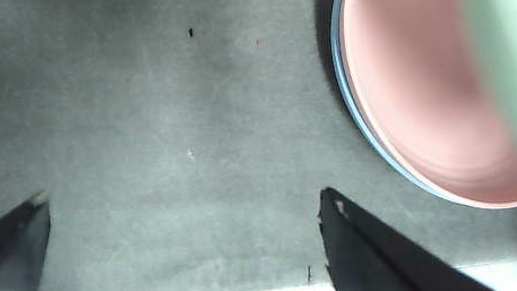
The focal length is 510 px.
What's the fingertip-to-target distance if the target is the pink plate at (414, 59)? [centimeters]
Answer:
about 26.2 centimeters
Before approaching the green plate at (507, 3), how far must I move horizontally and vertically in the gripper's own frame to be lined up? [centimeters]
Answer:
14.3 centimeters right, 2.3 centimeters up
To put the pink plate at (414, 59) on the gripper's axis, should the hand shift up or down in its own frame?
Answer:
down
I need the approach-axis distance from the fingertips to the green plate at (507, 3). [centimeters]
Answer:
about 12.4 centimeters
